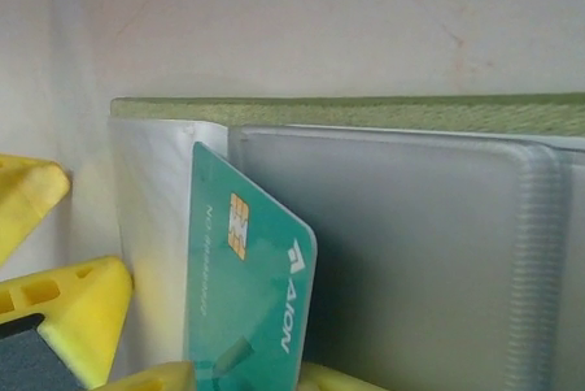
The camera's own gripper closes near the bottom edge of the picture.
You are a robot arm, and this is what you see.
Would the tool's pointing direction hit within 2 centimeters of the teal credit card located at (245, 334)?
Yep

